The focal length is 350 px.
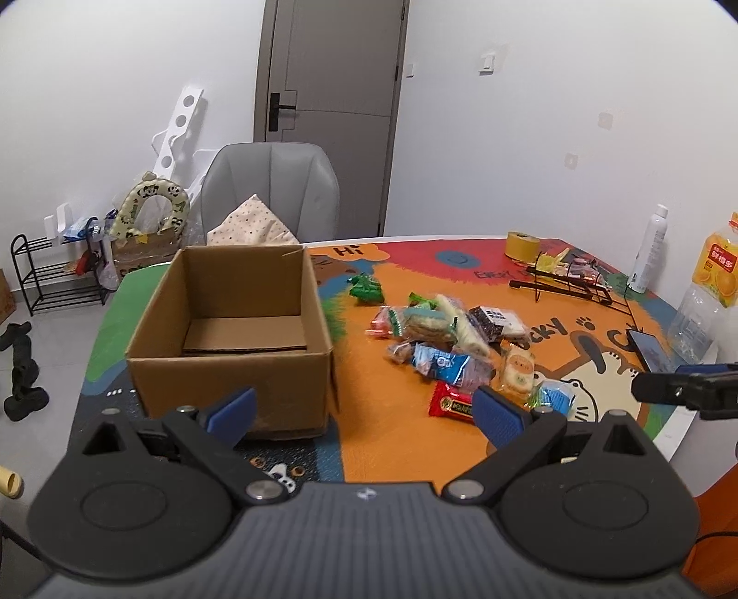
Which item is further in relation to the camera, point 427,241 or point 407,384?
point 427,241

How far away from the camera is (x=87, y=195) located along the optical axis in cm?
139.8

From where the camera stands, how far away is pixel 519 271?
2.160 ft

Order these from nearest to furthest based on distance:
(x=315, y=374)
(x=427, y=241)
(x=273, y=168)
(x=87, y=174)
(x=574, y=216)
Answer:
(x=315, y=374) → (x=427, y=241) → (x=574, y=216) → (x=273, y=168) → (x=87, y=174)

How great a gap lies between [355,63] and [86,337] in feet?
6.992

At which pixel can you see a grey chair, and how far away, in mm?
(272, 194), 1100 mm

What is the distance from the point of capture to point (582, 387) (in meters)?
0.360

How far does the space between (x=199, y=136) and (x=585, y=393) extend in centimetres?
197.9

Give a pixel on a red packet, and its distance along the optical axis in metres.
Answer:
(450,403), 0.308 metres

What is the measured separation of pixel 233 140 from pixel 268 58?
20.26 inches

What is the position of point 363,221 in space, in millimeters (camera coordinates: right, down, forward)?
(-13, -570, 2221)

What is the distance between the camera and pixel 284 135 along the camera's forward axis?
174.1 cm

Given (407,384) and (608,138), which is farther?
(608,138)

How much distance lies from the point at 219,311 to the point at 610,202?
1040 millimetres

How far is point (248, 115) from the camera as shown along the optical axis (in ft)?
5.264

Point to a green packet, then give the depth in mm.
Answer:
[367, 288], 471 mm

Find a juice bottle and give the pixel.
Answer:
(711, 295)

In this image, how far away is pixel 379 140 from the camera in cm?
195.9

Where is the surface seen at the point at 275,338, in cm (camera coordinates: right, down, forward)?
(-10.3, 3.6, 38.4)

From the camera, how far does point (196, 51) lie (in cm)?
128.0

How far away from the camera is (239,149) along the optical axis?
1021mm
